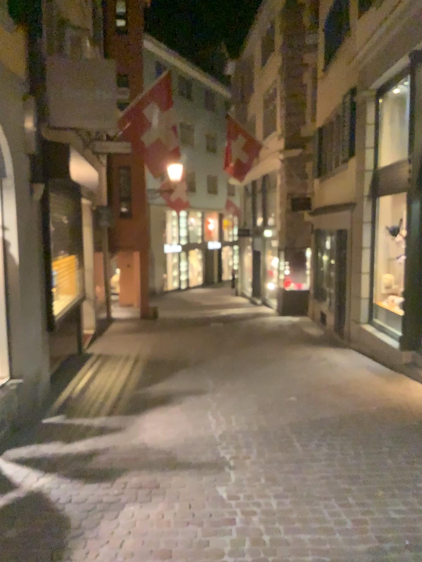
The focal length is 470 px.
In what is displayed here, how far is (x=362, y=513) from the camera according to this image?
3031 millimetres

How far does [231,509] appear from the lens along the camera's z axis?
121 inches

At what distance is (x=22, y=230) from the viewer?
481cm

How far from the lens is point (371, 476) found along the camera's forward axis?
3541 mm

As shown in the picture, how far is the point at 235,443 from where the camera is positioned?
165 inches

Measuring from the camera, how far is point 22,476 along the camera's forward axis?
351 centimetres

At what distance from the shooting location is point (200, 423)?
470 cm

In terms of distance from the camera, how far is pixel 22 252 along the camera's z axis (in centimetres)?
482

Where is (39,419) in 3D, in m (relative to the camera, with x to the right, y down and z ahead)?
(-1.70, 1.44, 4.72)

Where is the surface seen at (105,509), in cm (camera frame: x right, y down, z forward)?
(-68, 152, 307)

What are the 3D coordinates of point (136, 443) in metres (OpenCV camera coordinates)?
(-0.65, 1.49, 4.18)

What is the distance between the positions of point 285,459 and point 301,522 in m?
0.95

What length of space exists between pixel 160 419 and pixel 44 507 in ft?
5.92

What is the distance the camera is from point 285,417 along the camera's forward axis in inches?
192

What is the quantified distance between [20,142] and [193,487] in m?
3.69
